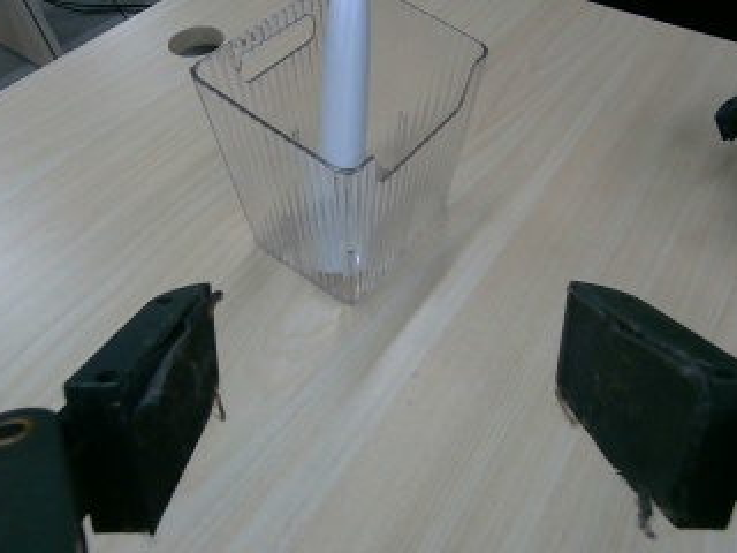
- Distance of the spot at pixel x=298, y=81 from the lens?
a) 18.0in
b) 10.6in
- b)
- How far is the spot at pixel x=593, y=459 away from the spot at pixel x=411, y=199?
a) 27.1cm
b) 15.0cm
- b)
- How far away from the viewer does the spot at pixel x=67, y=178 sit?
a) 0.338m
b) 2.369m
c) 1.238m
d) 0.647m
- a)
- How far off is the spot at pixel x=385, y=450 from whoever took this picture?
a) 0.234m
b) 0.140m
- a)
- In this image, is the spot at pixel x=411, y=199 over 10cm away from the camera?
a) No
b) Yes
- b)
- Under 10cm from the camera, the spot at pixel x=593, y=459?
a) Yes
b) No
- b)
